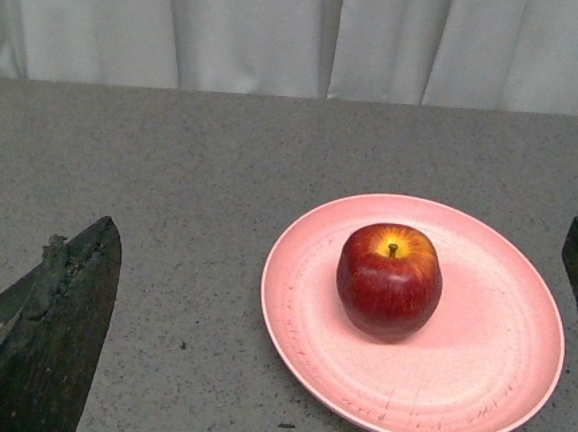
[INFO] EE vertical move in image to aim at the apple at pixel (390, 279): down
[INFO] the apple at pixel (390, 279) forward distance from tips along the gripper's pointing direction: 0.184 metres
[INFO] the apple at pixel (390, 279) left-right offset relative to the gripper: right: 0.059 metres
